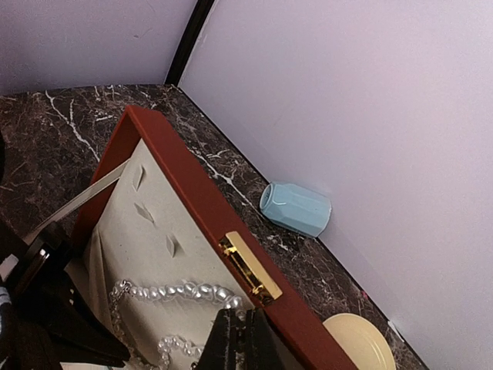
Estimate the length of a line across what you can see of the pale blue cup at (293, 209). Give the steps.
True size ≈ 7.6 cm
Edges: (287, 228), (302, 187)
Size in the image = √((302 − 287)² + (228 − 187)²) = 44 px
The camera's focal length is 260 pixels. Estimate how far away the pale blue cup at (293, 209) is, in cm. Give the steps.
Distance from the camera = focal length × true size / size in the image = 260 × 7.6 / 44 = 44.9 cm
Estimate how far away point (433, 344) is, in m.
0.381
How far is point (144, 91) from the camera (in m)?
0.591
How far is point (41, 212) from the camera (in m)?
0.278
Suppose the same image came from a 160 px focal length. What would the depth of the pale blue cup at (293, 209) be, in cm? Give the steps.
Distance from the camera = focal length × true size / size in the image = 160 × 7.6 / 44 = 27.6 cm
